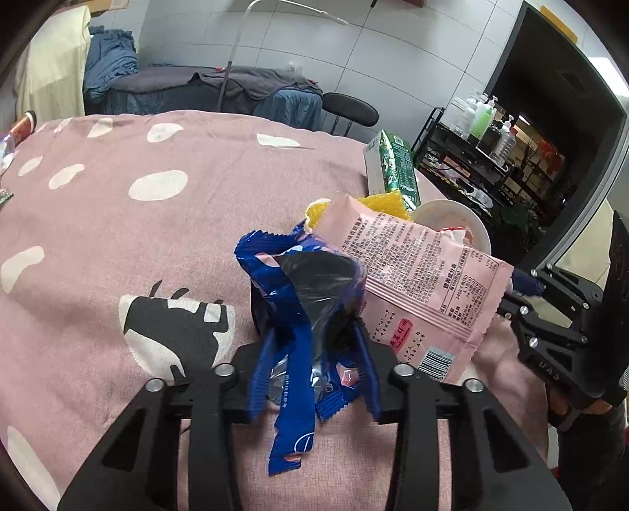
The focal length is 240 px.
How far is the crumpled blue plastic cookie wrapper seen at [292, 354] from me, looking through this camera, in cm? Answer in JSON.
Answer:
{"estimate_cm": 9.8}
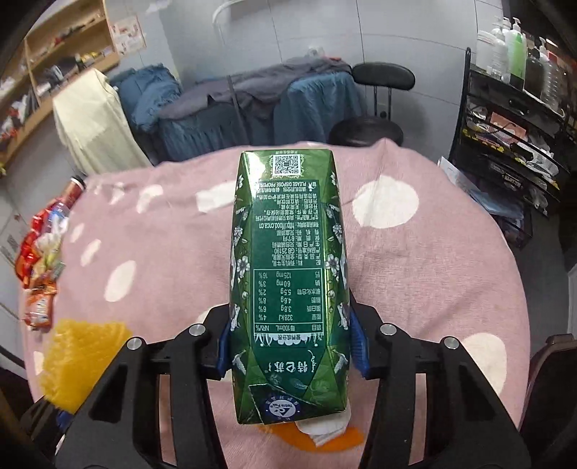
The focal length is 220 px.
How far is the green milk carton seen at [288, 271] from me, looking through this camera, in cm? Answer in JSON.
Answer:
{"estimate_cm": 8.1}
